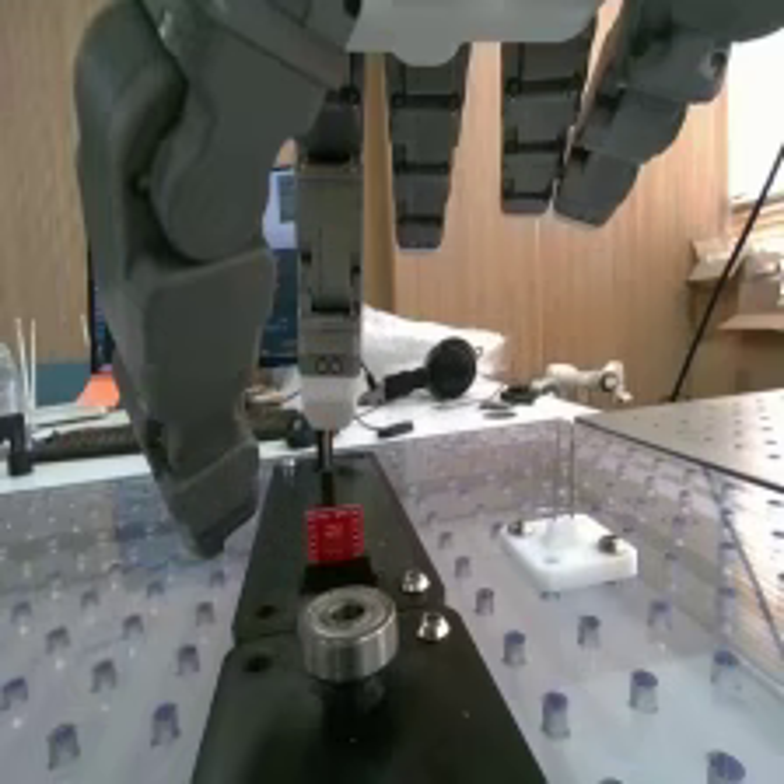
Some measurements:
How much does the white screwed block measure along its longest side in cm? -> 4.3
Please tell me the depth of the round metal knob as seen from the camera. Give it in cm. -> 10.9
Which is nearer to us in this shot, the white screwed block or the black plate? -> black plate
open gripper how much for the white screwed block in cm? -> 2.6
